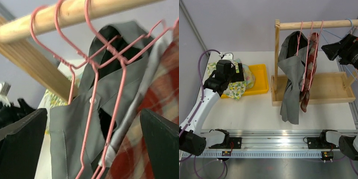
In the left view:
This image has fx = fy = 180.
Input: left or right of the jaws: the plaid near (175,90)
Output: right
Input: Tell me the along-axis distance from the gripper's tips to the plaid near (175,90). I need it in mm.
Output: 124 millimeters
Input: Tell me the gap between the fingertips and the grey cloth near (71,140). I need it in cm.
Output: 15.7 centimeters
